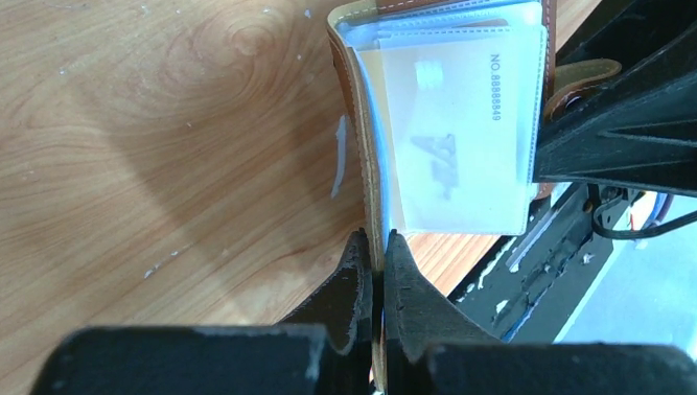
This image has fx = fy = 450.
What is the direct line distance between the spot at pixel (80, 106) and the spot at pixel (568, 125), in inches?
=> Approx. 5.9 inches.
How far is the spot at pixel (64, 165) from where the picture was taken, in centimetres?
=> Approx. 13.1 centimetres.
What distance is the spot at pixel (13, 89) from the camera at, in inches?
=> Approx. 4.8 inches.
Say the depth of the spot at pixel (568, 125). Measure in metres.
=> Approx. 0.149 metres.
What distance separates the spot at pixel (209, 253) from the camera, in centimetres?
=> Approx. 16.2 centimetres.
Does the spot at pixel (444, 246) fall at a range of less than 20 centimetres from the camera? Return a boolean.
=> False
